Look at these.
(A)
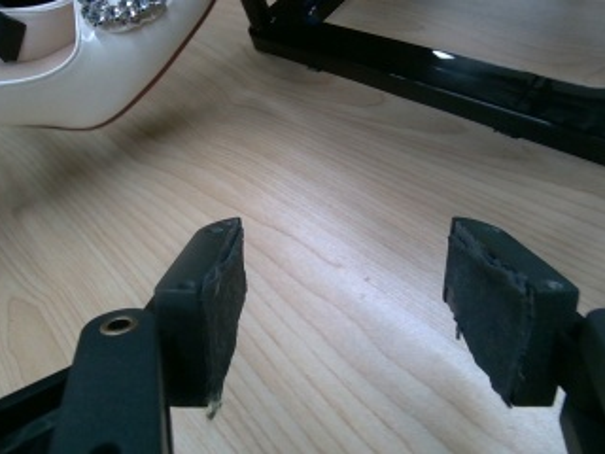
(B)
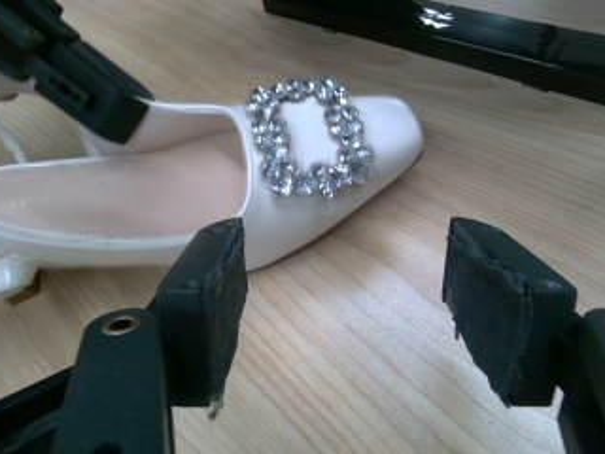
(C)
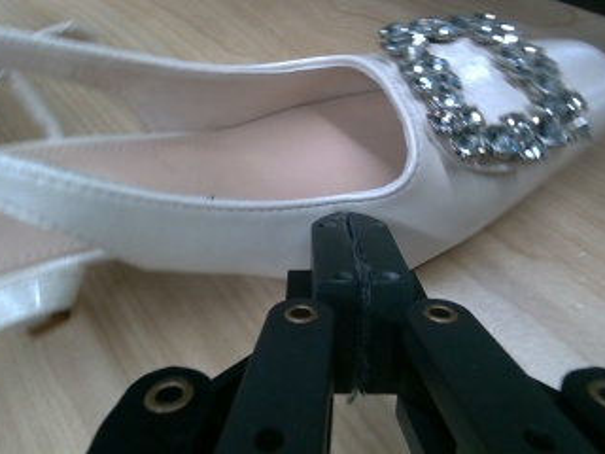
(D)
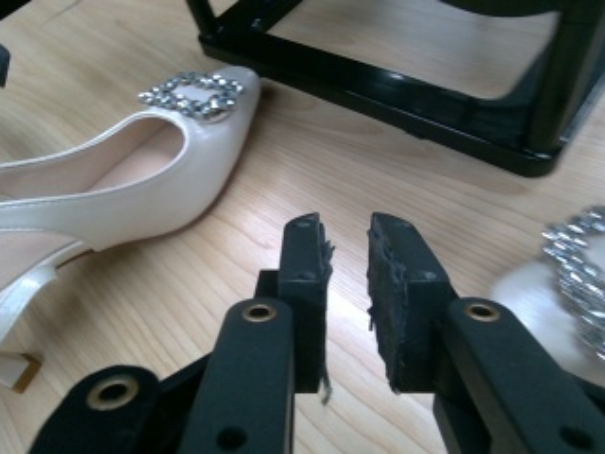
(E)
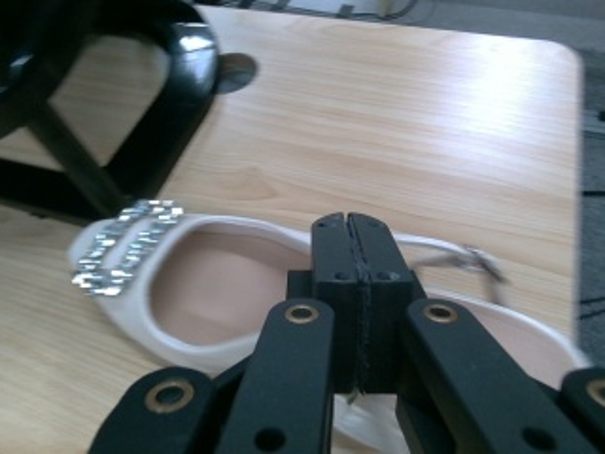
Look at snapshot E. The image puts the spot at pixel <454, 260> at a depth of 8 inches.
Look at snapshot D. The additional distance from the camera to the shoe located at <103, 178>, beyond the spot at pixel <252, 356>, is 7 inches.
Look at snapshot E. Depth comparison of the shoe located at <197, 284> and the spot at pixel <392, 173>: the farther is the spot at pixel <392, 173>.
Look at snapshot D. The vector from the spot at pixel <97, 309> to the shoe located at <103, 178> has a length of 3 inches.
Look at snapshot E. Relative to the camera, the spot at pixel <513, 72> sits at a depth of 11 inches.
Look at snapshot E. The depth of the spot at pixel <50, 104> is 7 inches.
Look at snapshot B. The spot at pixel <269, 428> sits 6 inches from the camera.
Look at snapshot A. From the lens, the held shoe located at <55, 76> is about 8 inches away.
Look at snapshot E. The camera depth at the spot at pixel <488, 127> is 10 inches.
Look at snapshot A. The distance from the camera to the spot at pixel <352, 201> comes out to 8 inches.
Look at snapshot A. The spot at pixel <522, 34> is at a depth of 9 inches.
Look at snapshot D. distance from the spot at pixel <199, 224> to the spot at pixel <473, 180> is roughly 6 inches
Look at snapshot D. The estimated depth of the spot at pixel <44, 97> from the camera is 14 inches.
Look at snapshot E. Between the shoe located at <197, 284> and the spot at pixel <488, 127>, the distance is 8 inches.
